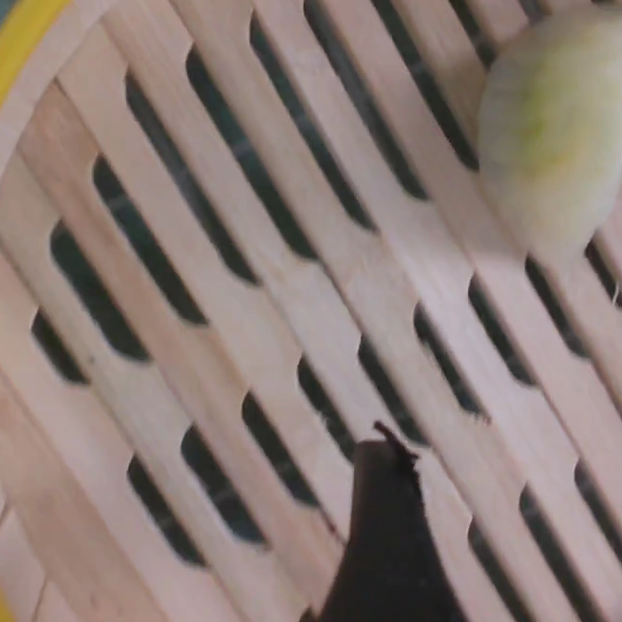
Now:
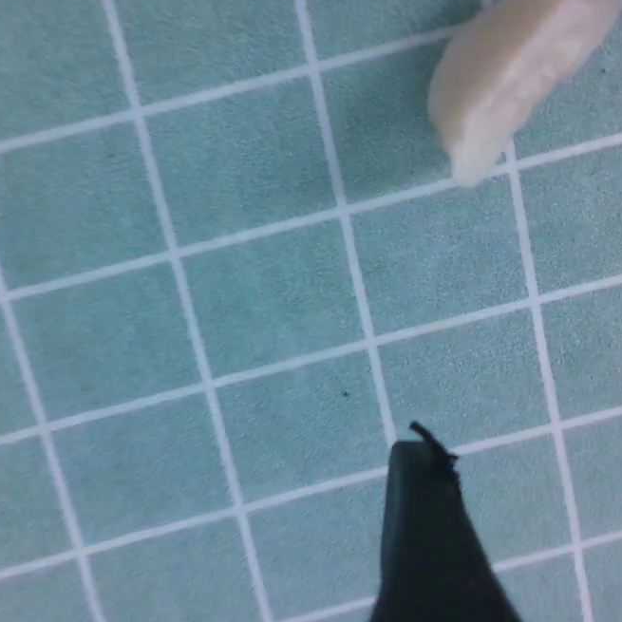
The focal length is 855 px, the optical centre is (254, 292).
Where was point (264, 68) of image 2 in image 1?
out of view
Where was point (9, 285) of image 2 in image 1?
out of view
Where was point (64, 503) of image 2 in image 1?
out of view
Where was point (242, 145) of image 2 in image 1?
out of view
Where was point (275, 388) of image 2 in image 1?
out of view
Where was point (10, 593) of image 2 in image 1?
out of view
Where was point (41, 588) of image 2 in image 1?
out of view
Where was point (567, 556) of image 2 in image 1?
out of view
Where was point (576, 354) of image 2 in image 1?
out of view
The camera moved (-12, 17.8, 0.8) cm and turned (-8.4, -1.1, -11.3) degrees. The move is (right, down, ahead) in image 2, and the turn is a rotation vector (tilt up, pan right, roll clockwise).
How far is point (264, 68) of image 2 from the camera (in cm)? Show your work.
Same point in image 1: out of view, so can't triangulate
Depth by eye ≈ 22.4 cm
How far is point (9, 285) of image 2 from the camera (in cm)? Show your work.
Same point in image 1: out of view, so can't triangulate
Depth by eye ≈ 22.9 cm
